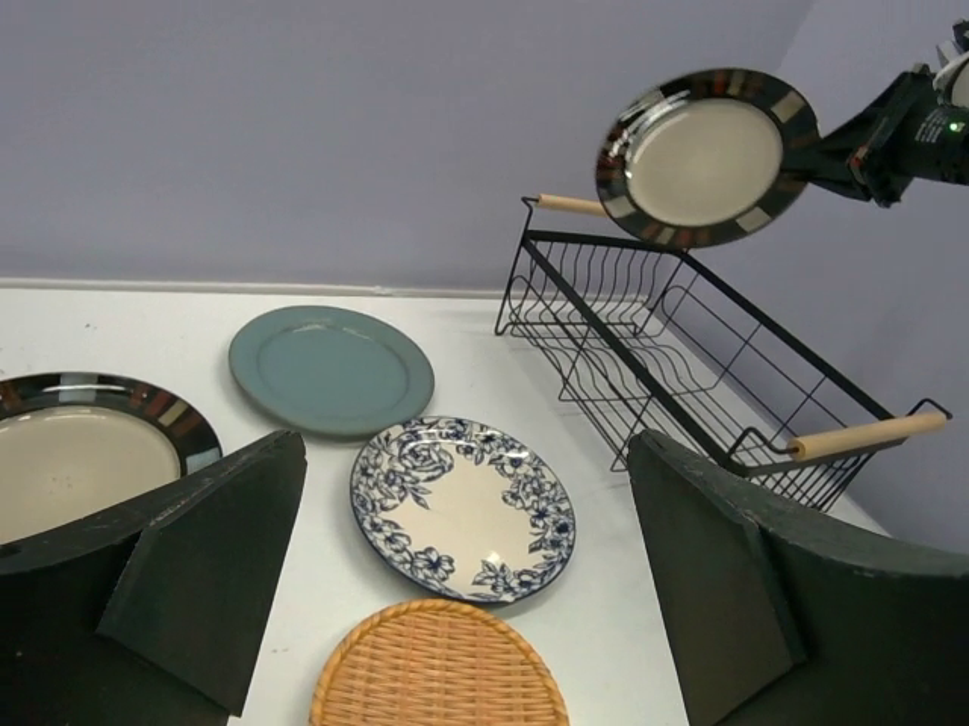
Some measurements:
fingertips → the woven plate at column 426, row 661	34 cm.
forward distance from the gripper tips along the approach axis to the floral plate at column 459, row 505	17 cm.
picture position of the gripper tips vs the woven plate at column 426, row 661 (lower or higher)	Higher.
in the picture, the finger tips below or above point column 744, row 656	Above.
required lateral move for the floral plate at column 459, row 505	Left.
